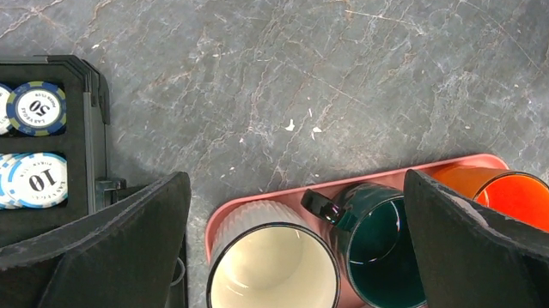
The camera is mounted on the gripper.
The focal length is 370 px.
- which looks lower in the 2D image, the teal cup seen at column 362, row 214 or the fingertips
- The teal cup seen at column 362, row 214.
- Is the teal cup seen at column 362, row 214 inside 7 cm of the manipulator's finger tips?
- Nope.
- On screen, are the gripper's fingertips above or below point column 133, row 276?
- Above.
